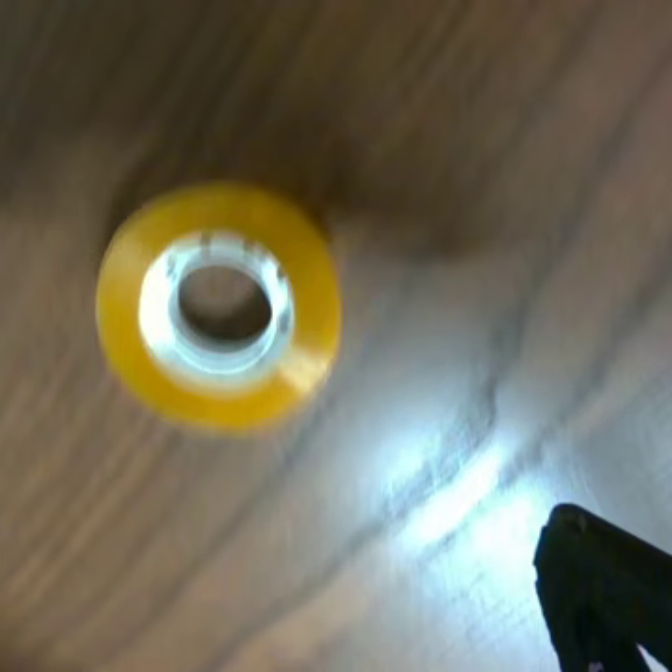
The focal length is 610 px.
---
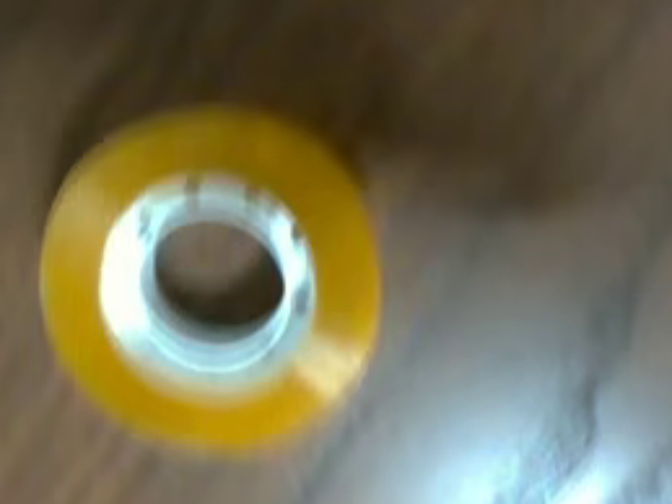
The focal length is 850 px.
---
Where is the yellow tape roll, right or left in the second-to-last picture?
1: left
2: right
1
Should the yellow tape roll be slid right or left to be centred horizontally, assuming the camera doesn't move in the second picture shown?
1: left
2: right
2
